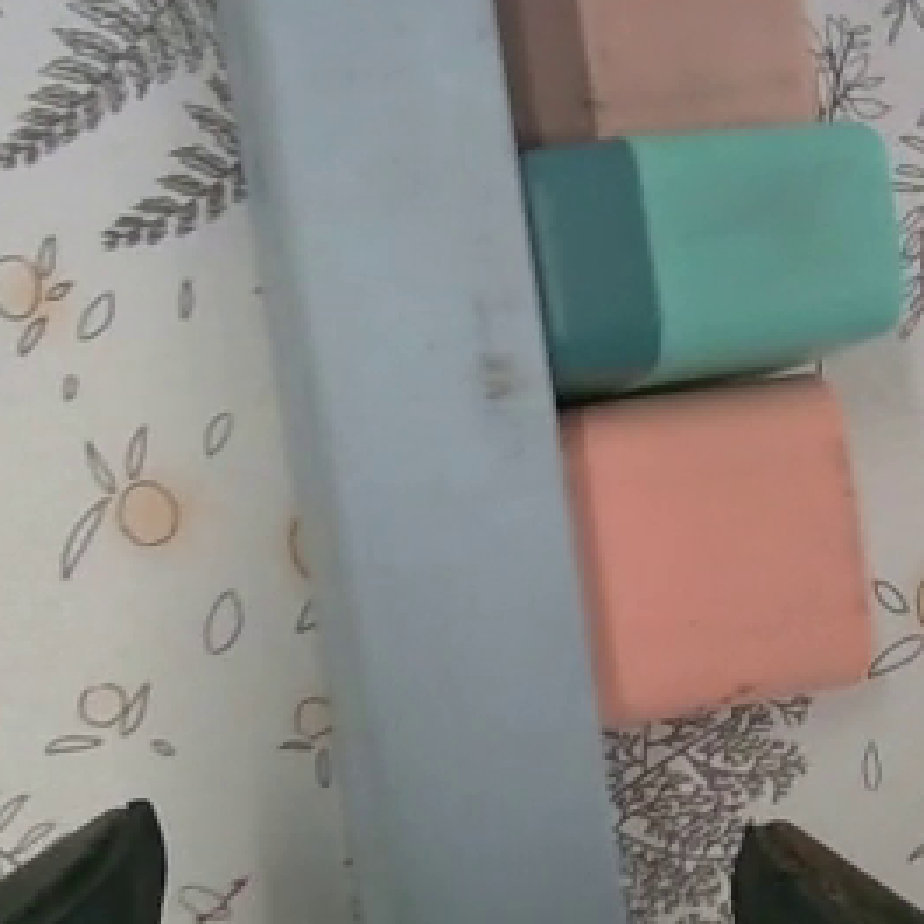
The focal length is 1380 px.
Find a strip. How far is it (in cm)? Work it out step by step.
Location: (400, 467)
Opposite edges: (304, 533), (564, 494)
Apparent size = sqrt((564 - 304)^2 + (533 - 494)^2) = 263 px
Physical size ≈ 3.0 cm
Distance = focal length * physical size / apparent size = 1380 * 3.0 / 263 = 15.7 cm
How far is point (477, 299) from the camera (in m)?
0.153
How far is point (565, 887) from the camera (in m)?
0.158
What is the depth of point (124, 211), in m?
0.184
